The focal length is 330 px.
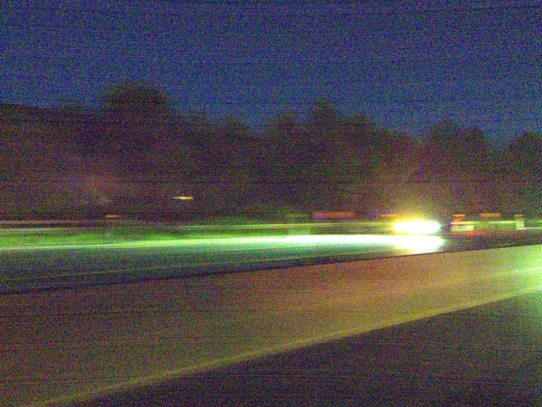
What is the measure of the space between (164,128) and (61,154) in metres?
8.19

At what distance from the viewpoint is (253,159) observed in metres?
34.2

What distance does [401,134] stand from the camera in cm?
4413

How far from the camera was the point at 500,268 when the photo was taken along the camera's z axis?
6.17 m

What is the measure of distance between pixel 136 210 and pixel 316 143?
22.6 meters

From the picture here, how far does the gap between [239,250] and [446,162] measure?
1754 inches

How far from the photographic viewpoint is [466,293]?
532cm

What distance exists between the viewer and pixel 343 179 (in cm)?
3703

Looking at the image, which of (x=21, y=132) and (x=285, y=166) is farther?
(x=285, y=166)

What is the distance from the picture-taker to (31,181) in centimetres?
2082

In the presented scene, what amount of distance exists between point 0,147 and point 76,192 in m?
5.24

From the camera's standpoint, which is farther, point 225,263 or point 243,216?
point 243,216

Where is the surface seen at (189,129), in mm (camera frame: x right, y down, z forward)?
(-7738, -6696, 31470)

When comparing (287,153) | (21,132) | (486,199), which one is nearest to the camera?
(21,132)

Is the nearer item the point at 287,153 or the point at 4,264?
the point at 4,264

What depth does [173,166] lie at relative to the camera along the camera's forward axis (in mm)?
26746

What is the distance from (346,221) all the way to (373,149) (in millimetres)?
11931

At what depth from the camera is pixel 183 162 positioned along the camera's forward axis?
27.3 meters

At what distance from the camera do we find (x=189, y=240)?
17.8m

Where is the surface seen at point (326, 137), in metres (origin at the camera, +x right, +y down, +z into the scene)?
(6.54, -7.51, 39.94)

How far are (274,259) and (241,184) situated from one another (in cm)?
1986

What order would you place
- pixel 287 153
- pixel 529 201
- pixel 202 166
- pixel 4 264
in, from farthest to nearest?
1. pixel 529 201
2. pixel 287 153
3. pixel 202 166
4. pixel 4 264

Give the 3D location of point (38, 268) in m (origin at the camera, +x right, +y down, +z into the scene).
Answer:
(-5.94, 1.60, 8.41)
